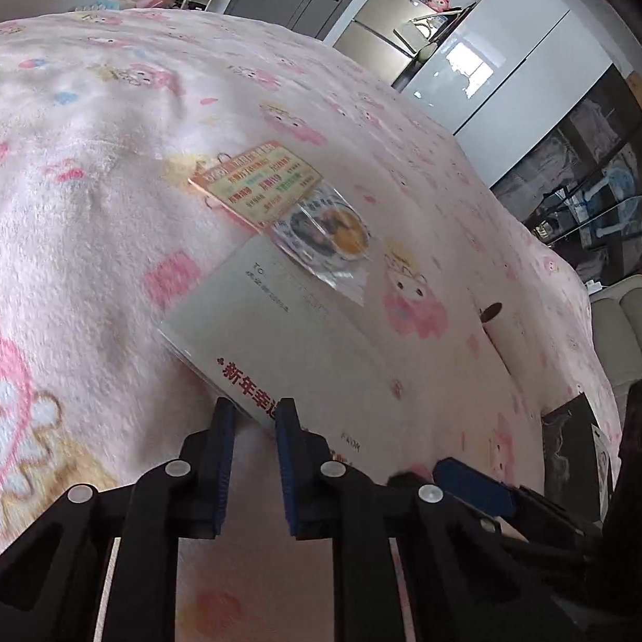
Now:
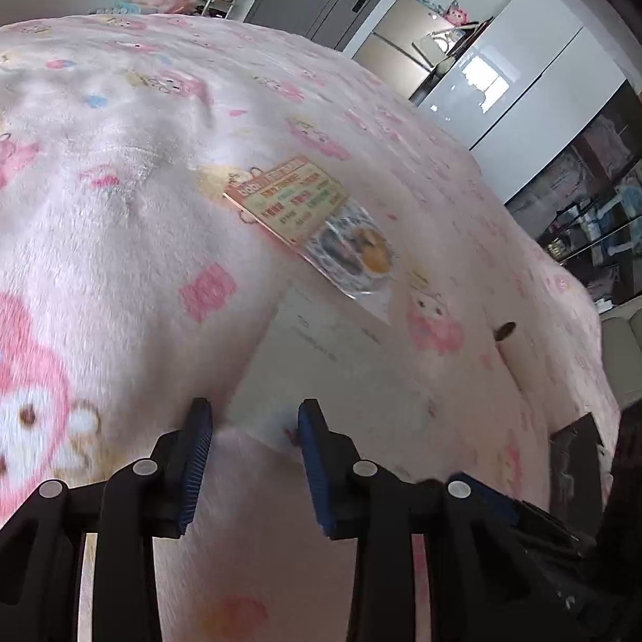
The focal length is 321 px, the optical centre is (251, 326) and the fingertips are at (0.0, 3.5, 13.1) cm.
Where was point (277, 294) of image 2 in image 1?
[243, 278]
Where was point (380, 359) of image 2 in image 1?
[355, 343]
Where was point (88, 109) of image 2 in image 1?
[57, 106]
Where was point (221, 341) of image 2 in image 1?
[184, 327]
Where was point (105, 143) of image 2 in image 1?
[72, 138]
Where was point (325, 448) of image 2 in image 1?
[295, 446]
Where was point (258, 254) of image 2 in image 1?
[224, 239]
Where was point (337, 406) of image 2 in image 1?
[309, 393]
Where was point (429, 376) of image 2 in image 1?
[409, 359]
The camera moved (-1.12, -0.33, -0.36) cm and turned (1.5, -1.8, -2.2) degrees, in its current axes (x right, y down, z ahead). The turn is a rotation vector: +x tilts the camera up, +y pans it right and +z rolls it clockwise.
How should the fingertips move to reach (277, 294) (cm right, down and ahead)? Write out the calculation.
In image 1: (243, 278)
Lens distortion: small
Corrected for the turn = (243, 278) rotated by (-1.5, 1.8, 2.2) degrees = (255, 286)
Parallax in x = 255 − 277 = -22 px
Pixels from centre = 255 − 251 = 4 px
Depth = (focal length × move right − pixels from centre × move ahead) ÷ parallax = (321 × (-1.12) − 4 × (-0.36)) ÷ (-22) = (-359.52 − (-1.44)) ÷ (-22) = -358.08 ÷ (-22) = 16.3 cm
Right of the camera = (x − centre x) × depth ÷ focal length = (277 − 251) × 16.3 ÷ 321 = 1.3 cm
Down from the camera = (y − centre y) × depth ÷ focal length = (294 − 326) × 16.3 ÷ 321 = -1.6 cm
Offset = (right, down, depth) − fingertips = (1.3, -1.6, 16.3) − (0.0, 3.5, 13.1) = (1.3, -5.1, 3.2) cm
Between the fingers? no
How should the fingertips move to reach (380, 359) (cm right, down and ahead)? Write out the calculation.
In image 1: (355, 343)
Lens distortion: too large to triangulate
Depth by eye ≈ 17.5 cm
Right of the camera ≈ 7.5 cm
Down from the camera ≈ 1.9 cm
Offset = (right, down, depth) − fingertips = (7.5, 1.9, 17.5) − (0.0, 3.5, 13.1) = (7.5, -1.6, 4.4) cm
Between the fingers? no
